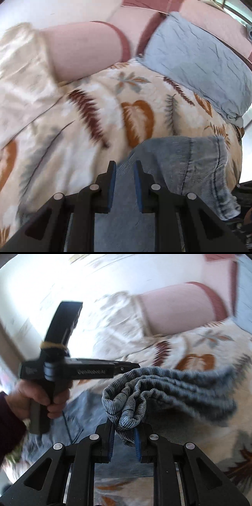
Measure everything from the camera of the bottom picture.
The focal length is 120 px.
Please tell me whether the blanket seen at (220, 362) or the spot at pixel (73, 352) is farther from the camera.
spot at pixel (73, 352)
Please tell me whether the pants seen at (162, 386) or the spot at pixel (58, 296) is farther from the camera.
spot at pixel (58, 296)
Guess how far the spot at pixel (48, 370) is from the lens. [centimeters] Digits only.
11.1
